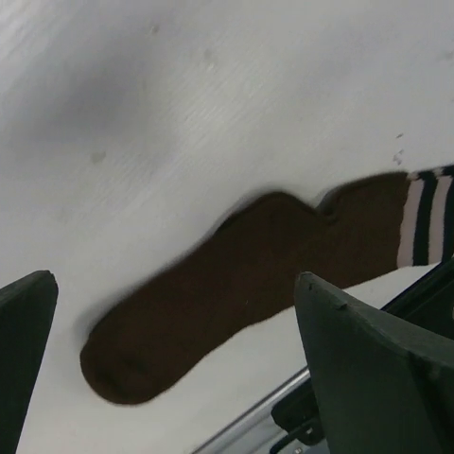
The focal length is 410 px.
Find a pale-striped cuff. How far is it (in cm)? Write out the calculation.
Location: (447, 191)
Opposite edges: (436, 262), (451, 166)
Size in pixels = √((451 − 436)² + (262 − 166)²) = 97 px
True size ≈ 7.0 cm
Distance = focal length × true size ÷ size in pixels = 410 × 7.0 ÷ 97 = 29.6 cm
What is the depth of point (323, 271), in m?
0.290
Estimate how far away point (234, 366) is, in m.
0.322
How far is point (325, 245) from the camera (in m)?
0.276
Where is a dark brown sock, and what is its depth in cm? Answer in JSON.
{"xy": [397, 219], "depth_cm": 28.0}
